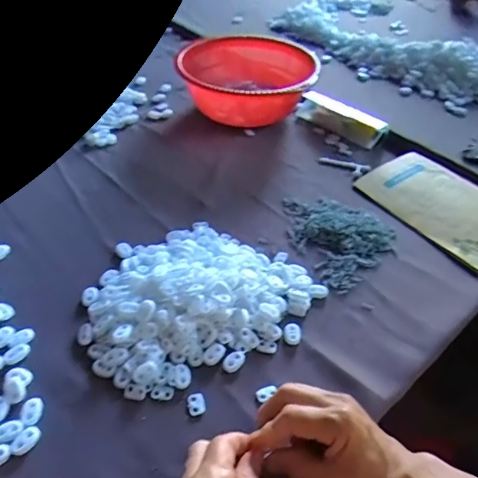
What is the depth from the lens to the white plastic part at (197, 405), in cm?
38.2
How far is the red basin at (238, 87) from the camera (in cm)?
76.9
